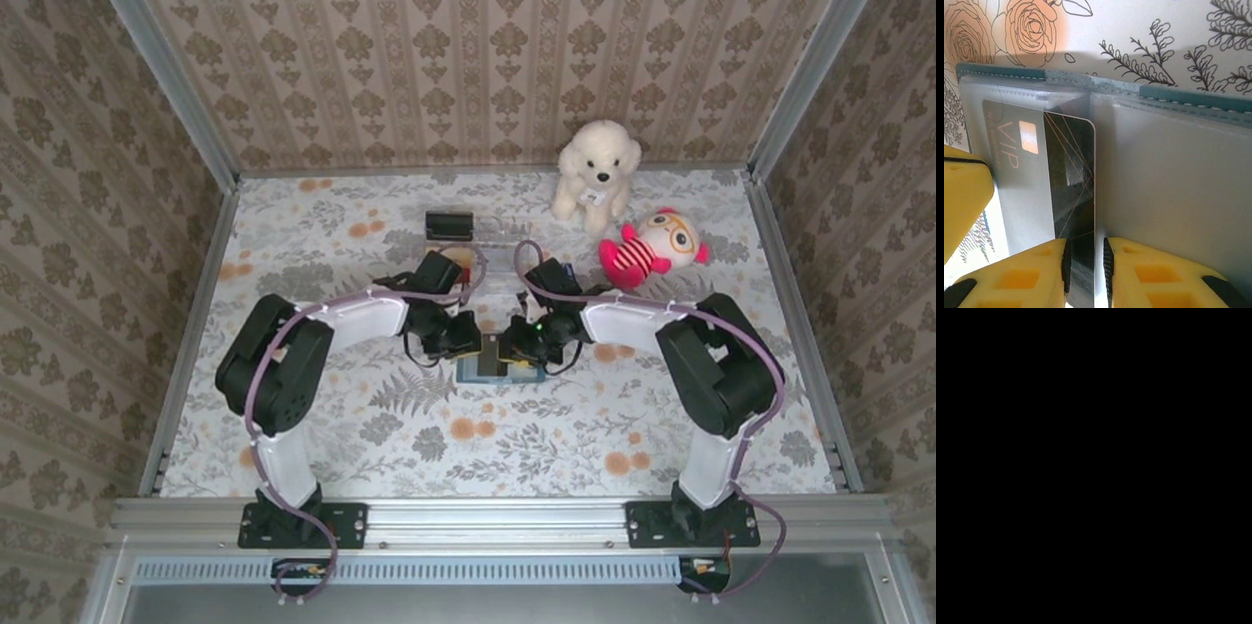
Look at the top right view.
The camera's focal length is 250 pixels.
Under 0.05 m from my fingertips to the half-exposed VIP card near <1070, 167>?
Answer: yes
